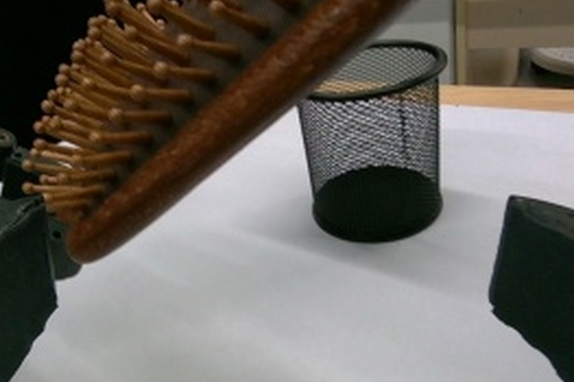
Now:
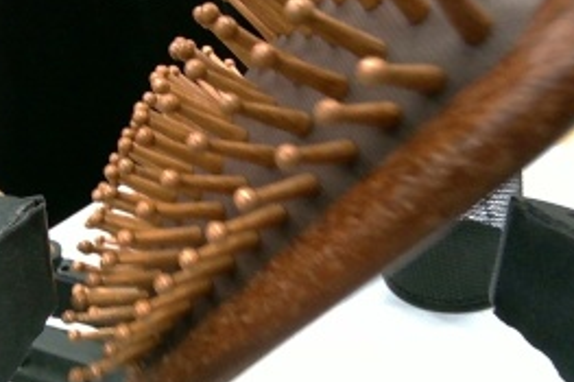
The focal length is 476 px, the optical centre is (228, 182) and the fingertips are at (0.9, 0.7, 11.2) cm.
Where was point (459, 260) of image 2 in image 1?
[381, 197]
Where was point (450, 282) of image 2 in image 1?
[372, 217]
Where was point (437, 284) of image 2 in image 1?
[359, 218]
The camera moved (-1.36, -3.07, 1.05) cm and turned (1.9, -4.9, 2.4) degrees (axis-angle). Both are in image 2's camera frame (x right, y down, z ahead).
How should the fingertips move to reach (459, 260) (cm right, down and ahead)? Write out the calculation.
Same point in image 1: (381, 197)
Lens distortion: small
With the camera's turn undone = (381, 197) rotated by (-1.9, 4.9, -2.4) degrees = (428, 206)
Disparity in y = 206 - 260 = -54 px
Pixels from centre = 206 - 182 = 24 px
Depth = (focal length * move down - pixels from centre * move ahead) / disparity = (476 * (-3.07) - 24 * 1.05) / (-54) = (-1461.32 - 25.2) / (-54) = -1486.52 / (-54) = 27.5 cm
Right of the camera = (x - centre x) * depth / focal length = (459 - 228) * 27.5 / 476 = 13.3 cm
Down from the camera = (y - centre y) * depth / focal length = (260 - 182) * 27.5 / 476 = 4.5 cm
Offset = (right, down, depth) - fingertips = (13.3, 4.5, 27.5) - (0.9, 0.7, 11.2) = (12.4, 3.8, 16.3) cm
Between the fingers? no
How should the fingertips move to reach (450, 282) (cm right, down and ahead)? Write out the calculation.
Same point in image 1: (372, 217)
Lens distortion: small
With the camera's turn undone = (372, 217) rotated by (-1.9, 4.9, -2.4) degrees = (420, 227)
Disparity in y = 227 - 282 = -55 px
Pixels from centre = 227 - 182 = 45 px
Depth = (focal length * move down - pixels from centre * move ahead) / disparity = (476 * (-3.07) - 45 * 1.05) / (-55) = (-1461.32 - 47.25) / (-55) = -1508.57 / (-55) = 27.4 cm
Right of the camera: about 13.0 cm
Down from the camera: about 5.8 cm
Offset = (right, down, depth) - fingertips = (13.0, 5.8, 27.4) - (0.9, 0.7, 11.2) = (12.1, 5.1, 16.2) cm
Between the fingers? no
